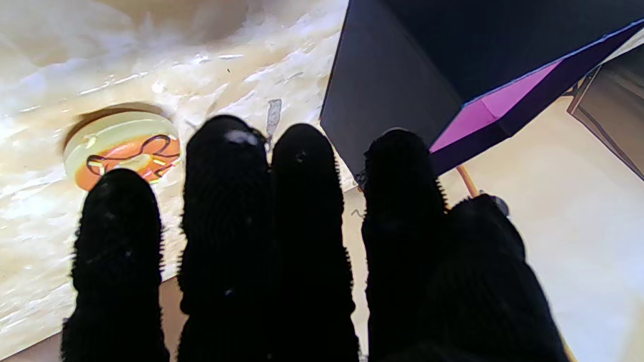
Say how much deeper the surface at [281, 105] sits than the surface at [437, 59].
8.7 cm
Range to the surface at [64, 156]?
16.2 cm
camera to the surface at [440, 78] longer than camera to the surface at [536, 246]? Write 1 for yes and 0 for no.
0
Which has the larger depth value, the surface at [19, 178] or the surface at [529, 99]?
The surface at [529, 99]
